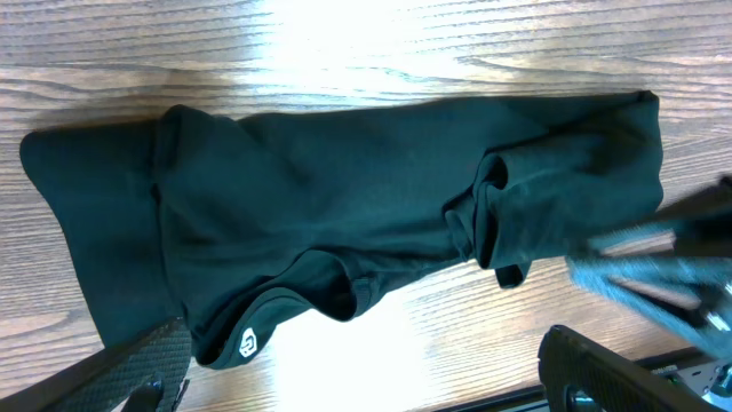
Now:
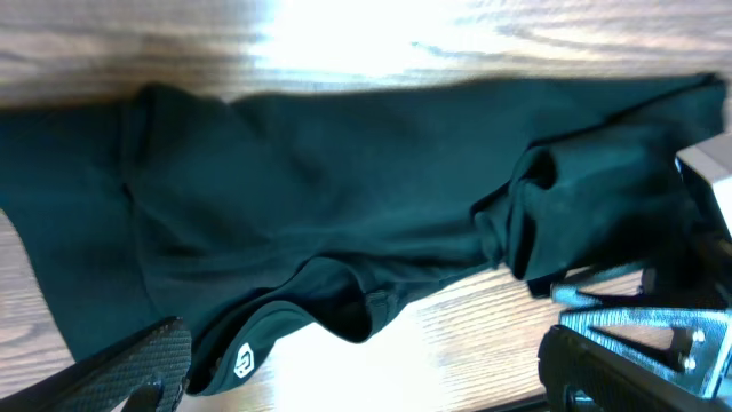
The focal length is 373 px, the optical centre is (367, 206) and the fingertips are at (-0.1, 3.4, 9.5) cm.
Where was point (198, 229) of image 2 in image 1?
[211, 222]
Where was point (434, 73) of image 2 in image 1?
[405, 96]
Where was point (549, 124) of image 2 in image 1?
[502, 134]
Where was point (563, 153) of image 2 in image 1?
[515, 159]
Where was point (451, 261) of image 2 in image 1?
[428, 255]
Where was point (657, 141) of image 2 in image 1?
[596, 148]
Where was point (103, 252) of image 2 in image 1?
[131, 246]
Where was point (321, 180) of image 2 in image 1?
[311, 183]
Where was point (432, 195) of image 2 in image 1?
[407, 196]
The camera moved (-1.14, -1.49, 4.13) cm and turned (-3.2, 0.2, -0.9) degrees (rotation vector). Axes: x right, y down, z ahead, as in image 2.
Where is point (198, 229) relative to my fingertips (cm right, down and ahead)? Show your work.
Match in image 1: (211, 222)
Lens distortion: small
Corrected for the turn = (211, 222) rotated by (3.2, -0.2, 0.9) degrees = (210, 199)
Disparity in y = 199 - 229 = -30 px
Pixels from centre = 199 - 206 = -7 px
Depth = (focal length * move down - pixels from centre * move ahead) / disparity = (373 * (-1.49) - (-7) * 4.13) / (-30) = (-555.77 - (-28.91)) / (-30) = -526.86 / (-30) = 17.6 cm
Right of the camera = (x - centre x) * depth / focal length = (198 - 367) * 17.6 / 373 = -8.0 cm
Down from the camera = (y - centre y) * depth / focal length = (229 - 206) * 17.6 / 373 = 1.1 cm
Offset = (right, down, depth) - fingertips = (-8.0, 1.1, 17.6) - (-0.1, 3.4, 9.5) = (-7.9, -2.3, 8.1) cm
Would the fingertips close on that exact spot? no
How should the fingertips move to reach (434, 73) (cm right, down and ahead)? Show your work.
Match in image 1: (405, 96)
Lens distortion: small
Corrected for the turn = (405, 96) rotated by (3.2, -0.2, 0.9) degrees = (406, 74)
Disparity in x = 406 - 434 = -28 px
Pixels from centre = 406 - 367 = 39 px
Depth = (focal length * move right - pixels from centre * move ahead) / disparity = (373 * (-1.14) - 39 * 4.13) / (-28) = (-425.22 - 161.07) / (-28) = -586.29 / (-28) = 20.9 cm
Right of the camera = (x - centre x) * depth / focal length = (434 - 367) * 20.9 / 373 = 3.8 cm
Down from the camera = (y - centre y) * depth / focal length = (73 - 206) * 20.9 / 373 = -7.5 cm
Offset = (right, down, depth) - fingertips = (3.8, -7.5, 20.9) - (-0.1, 3.4, 9.5) = (3.9, -10.9, 11.4) cm
Would the fingertips close on that exact spot? no
